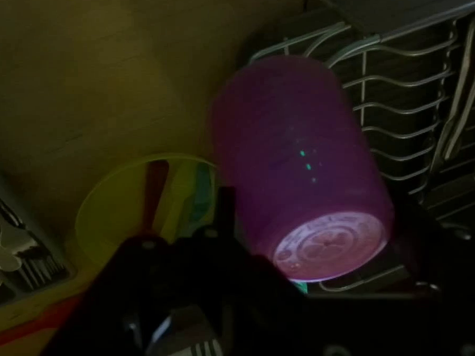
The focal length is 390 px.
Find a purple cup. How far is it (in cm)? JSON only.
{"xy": [315, 209], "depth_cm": 13.9}
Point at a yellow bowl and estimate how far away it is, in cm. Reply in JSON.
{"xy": [109, 219], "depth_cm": 43.4}
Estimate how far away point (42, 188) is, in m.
0.384
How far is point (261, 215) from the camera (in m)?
0.147
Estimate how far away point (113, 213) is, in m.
0.429
